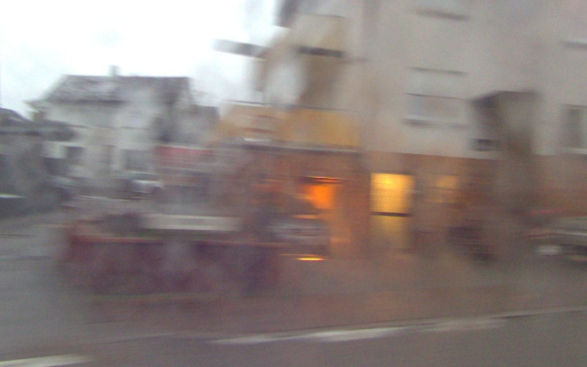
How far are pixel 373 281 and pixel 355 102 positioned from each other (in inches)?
262

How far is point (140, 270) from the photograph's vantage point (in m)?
6.62

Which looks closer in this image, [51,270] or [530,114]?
[51,270]

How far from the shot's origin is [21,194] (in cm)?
1619

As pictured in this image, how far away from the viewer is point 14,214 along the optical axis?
15302 millimetres

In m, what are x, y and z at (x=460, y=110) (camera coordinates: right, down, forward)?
(4.39, -1.88, 15.40)

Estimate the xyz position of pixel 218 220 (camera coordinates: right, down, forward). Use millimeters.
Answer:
(-965, 453, 6916)

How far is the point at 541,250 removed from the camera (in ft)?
35.9

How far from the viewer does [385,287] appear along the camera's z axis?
28.2ft

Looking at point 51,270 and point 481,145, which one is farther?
point 481,145

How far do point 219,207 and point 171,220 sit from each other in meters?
0.68

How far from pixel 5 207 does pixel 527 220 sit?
13.5 metres

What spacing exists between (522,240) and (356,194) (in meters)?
4.39

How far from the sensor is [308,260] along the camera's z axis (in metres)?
11.2

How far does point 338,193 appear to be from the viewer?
14.4 meters

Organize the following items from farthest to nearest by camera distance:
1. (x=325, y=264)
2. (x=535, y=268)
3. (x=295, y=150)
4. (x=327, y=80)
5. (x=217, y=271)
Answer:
(x=327, y=80), (x=295, y=150), (x=535, y=268), (x=325, y=264), (x=217, y=271)

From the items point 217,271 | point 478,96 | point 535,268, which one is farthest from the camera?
point 478,96

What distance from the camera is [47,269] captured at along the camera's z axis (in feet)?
25.1

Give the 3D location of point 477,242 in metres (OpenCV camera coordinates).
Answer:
(4.19, 1.32, 13.47)

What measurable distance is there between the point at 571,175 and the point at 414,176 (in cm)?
360

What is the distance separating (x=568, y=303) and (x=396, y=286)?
2200mm

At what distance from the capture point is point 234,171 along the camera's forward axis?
1354 cm
